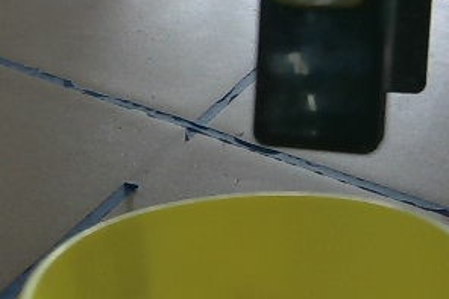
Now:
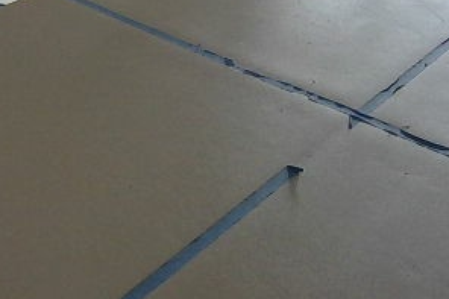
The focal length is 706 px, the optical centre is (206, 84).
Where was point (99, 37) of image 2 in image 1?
out of view
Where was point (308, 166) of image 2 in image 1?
[144, 181]
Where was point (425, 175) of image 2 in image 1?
[256, 179]
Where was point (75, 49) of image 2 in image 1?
out of view
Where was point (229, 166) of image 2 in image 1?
[66, 189]
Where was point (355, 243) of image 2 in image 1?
hidden
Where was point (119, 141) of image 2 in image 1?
out of view
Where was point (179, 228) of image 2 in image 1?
[12, 258]
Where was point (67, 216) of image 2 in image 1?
out of view
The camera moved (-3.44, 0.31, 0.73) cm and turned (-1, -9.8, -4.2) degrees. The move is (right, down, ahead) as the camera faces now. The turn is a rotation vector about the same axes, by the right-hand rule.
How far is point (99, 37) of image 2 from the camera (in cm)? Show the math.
Same point in image 1: out of view, so can't triangulate
Estimated depth ≈ 69.4 cm
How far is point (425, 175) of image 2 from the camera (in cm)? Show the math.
Same point in image 1: (256, 179)
Lens distortion: small
Without the rotation = (256, 179) rotated by (1, 9.8, 4.2) degrees = (373, 177)
Shift in x = 373 - 425 = -52 px
Pixels from centre = 373 - 206 = 167 px
Depth = (focal length · move right - pixels from centre · move ahead) / shift = (706 · (-3.44) - 167 · 0.73) / (-52) = (-2428.64 - 121.91) / (-52) = -2550.55 / (-52) = 49.0 cm
